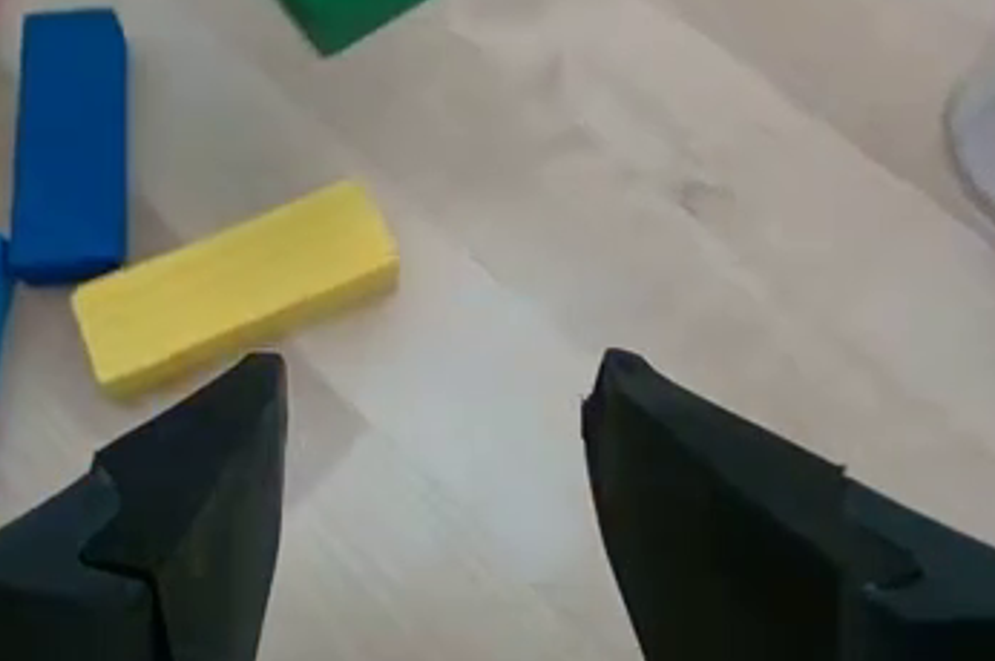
> Are the robot's fingers to the right of the yellow block located at x=211, y=297? Write 1 for yes and 0 for no.
1
> Moving 5.8 inches along the pointing direction, do the gripper's fingertips overshoot the yellow block located at x=211, y=297? Write 1 for yes and 0 for no.
1
